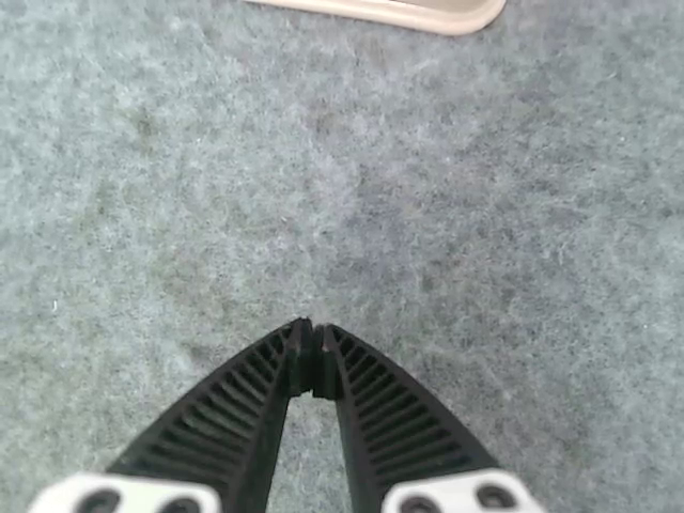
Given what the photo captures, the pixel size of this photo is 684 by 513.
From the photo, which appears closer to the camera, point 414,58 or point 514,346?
point 514,346

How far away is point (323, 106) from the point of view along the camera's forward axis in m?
0.169

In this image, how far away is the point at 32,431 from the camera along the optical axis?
154mm

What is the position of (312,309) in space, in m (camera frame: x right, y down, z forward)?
(-0.013, 0.017, 0.156)

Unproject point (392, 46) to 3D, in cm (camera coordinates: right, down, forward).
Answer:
(1.4, -7.5, 17.2)

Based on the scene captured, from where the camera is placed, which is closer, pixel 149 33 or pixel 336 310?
pixel 336 310

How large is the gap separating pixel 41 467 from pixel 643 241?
0.203 meters

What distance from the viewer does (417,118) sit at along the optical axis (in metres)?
0.166

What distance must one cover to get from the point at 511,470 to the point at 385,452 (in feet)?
0.244

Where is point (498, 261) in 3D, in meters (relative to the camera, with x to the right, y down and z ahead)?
(0.047, 0.001, 0.154)

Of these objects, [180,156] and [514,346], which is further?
[180,156]

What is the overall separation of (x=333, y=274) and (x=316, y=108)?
5.9 cm

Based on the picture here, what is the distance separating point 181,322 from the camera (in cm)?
15.8

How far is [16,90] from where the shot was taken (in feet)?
0.588

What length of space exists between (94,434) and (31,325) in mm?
43

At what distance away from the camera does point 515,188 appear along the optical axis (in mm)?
159

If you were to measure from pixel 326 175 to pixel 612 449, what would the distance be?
0.122 meters

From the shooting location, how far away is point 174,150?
0.558 feet

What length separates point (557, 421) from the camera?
5.67 inches

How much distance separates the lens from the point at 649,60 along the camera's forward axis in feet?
0.539

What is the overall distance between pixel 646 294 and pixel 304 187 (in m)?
0.114
